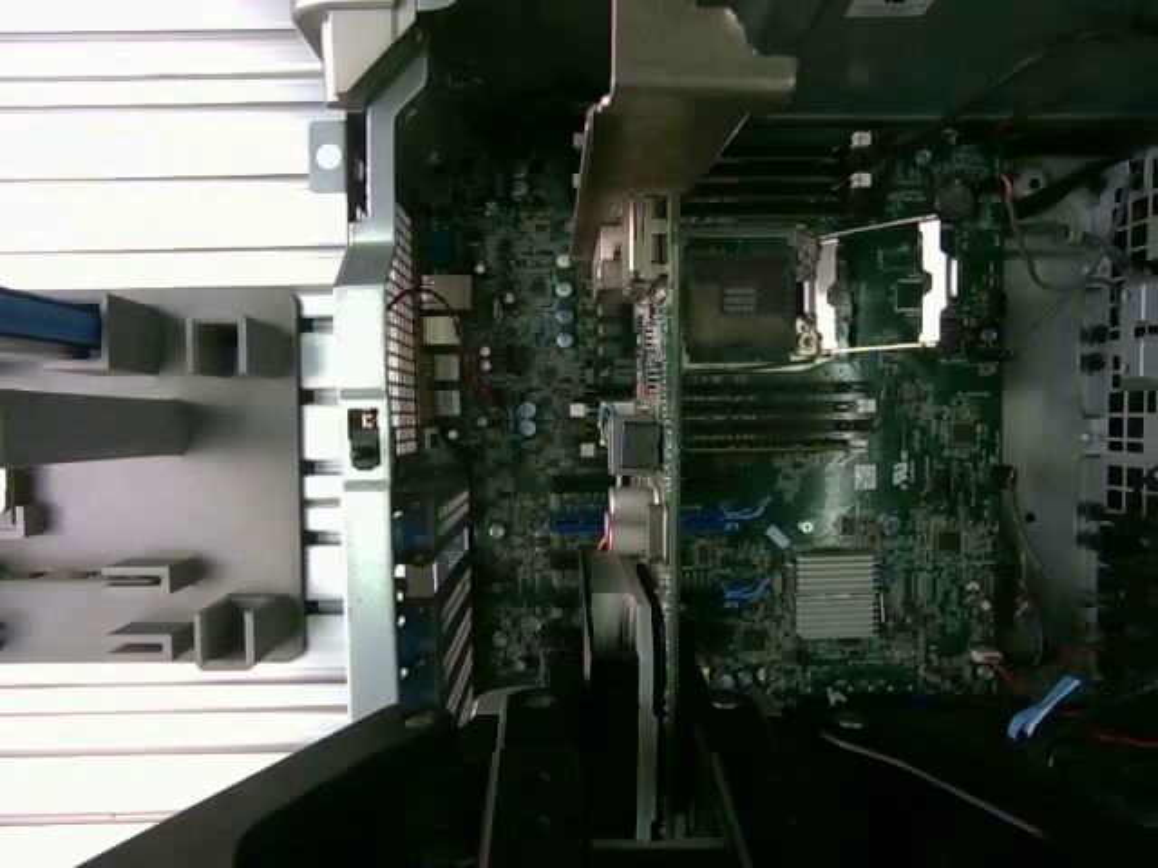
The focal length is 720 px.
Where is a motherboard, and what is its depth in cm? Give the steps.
Location: (829, 480)
Opposite edges: (437, 426), (1000, 416)
Size in pixels = sqrt((1000 - 437)^2 + (426 - 416)^2) = 563 px
Real size: about 29.9 cm
Depth = focal length * real size / size in pixels = 720 * 29.9 / 563 = 38.2 cm
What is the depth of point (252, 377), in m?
0.387
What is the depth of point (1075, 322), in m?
0.391
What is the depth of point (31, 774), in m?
0.406
